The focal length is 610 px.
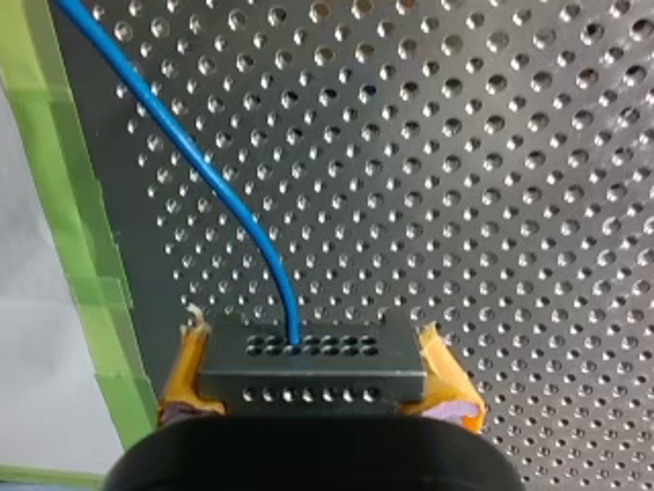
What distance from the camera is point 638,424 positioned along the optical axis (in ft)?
1.32

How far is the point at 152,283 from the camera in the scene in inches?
15.62

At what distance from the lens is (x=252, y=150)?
33.4 cm

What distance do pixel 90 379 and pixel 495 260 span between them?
310mm

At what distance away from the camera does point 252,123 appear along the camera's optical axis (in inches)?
12.83

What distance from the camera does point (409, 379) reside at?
0.11 meters

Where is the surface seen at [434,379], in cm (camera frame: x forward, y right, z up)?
(11.4, 2.0, -2.5)

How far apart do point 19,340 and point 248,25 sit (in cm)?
30.3

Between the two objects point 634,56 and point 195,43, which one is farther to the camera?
point 195,43

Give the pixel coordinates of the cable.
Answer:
(213, 185)

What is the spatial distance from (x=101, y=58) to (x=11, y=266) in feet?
0.58

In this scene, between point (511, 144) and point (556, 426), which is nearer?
point (511, 144)

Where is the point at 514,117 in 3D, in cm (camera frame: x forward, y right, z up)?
(30.6, 9.0, 6.2)

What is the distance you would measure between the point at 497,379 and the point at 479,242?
0.11m

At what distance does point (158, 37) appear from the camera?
30.8 cm

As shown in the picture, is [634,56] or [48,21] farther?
[48,21]

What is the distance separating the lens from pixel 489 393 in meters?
0.41

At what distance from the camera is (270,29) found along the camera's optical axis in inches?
11.76
